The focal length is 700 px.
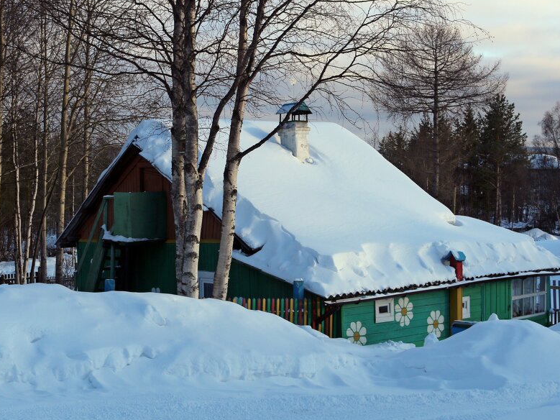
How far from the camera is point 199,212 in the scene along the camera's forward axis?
34.1 ft

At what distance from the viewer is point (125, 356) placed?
737 cm

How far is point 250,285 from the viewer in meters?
14.3

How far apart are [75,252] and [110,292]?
34595mm

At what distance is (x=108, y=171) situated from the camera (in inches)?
677

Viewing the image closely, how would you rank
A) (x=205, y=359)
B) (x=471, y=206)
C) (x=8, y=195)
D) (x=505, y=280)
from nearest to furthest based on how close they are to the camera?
(x=205, y=359)
(x=505, y=280)
(x=8, y=195)
(x=471, y=206)

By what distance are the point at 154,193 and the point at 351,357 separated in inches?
353

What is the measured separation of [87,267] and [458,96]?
67.4 feet

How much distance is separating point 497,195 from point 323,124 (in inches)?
1196

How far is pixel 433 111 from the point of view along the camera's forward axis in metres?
30.8

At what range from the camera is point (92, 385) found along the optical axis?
685cm

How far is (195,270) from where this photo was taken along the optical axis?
1037 cm

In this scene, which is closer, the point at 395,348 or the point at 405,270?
the point at 395,348

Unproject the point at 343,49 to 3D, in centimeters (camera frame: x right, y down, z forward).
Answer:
(94, -235, 1018)

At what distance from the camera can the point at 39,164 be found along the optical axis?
2299 centimetres

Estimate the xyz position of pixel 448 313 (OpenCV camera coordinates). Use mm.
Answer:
(3836, 2348, 16081)

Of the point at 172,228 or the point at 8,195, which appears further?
the point at 8,195

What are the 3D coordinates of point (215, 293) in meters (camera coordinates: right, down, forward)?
(-1.00, 1.27, 10.79)

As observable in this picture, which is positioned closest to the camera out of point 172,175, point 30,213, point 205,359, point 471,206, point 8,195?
point 205,359

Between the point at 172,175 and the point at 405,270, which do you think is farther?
the point at 405,270

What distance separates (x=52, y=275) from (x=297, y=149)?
72.9 feet

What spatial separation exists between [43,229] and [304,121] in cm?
1114

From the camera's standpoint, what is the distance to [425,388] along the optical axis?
7.54m
